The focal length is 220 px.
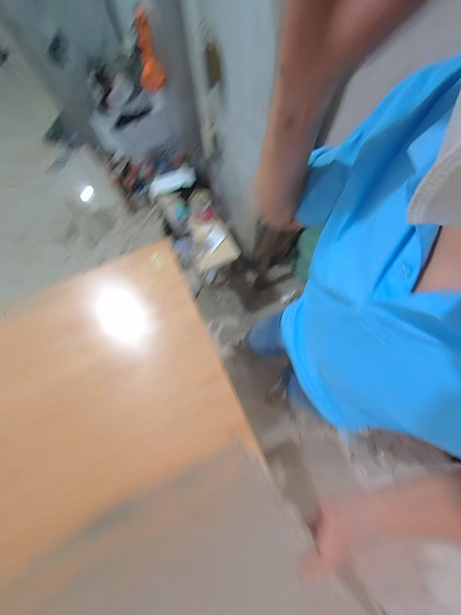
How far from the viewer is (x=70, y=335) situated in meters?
0.589

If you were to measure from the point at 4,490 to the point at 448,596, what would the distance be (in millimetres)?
1971

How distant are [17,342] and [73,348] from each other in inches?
5.46

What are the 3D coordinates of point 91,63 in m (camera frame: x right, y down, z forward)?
(-0.802, -1.405, 1.272)

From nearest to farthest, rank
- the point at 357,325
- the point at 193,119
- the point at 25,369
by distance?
the point at 357,325, the point at 25,369, the point at 193,119

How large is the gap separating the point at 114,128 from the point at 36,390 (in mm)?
1201

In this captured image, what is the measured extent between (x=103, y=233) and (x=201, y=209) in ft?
3.283

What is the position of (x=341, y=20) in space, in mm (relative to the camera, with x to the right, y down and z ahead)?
(74, -191, 146)

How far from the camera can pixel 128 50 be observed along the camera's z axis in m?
1.415

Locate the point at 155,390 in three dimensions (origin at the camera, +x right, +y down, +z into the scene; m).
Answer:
(-0.188, 0.208, 0.550)

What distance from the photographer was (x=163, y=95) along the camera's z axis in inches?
39.38

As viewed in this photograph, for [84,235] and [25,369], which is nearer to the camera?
[25,369]

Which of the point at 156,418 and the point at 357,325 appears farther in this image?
the point at 156,418

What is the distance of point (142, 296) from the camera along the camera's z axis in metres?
0.611

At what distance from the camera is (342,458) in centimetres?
115.5

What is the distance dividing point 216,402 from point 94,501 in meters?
0.312

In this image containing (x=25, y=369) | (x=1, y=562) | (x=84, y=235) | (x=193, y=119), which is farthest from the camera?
(x=84, y=235)

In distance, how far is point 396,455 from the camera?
1204 mm

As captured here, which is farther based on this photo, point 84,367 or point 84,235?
point 84,235

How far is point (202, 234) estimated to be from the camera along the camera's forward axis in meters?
1.070

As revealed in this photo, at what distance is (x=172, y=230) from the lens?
1616 millimetres

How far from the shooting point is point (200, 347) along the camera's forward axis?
592mm

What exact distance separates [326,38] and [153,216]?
5.698 ft
